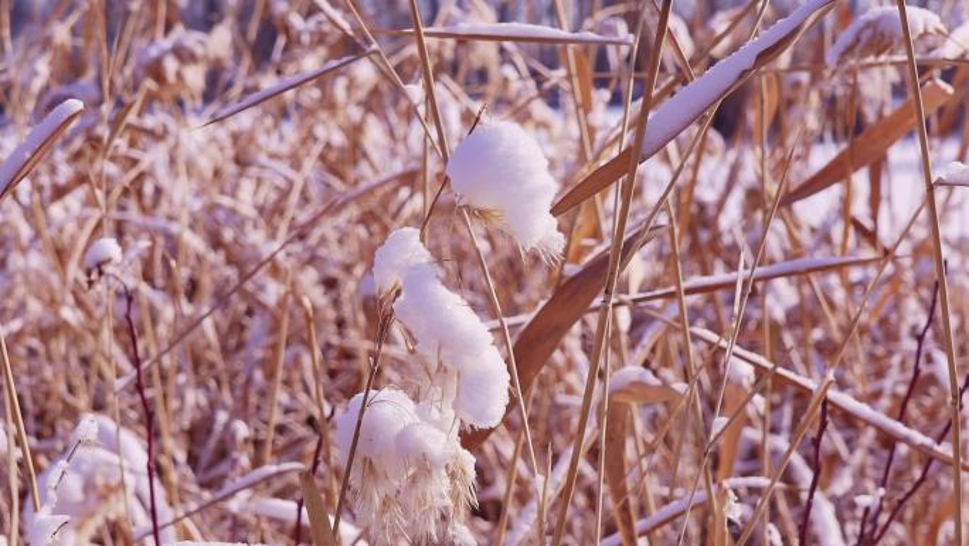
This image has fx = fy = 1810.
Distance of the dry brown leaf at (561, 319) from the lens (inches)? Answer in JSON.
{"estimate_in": 52.2}
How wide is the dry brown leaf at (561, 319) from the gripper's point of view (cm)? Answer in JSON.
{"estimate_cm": 2.5}
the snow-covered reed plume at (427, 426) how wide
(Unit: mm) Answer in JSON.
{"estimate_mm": 89}
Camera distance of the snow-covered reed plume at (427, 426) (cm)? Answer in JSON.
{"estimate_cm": 106.4}
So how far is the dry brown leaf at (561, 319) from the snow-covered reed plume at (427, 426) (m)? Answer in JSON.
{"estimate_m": 0.283}
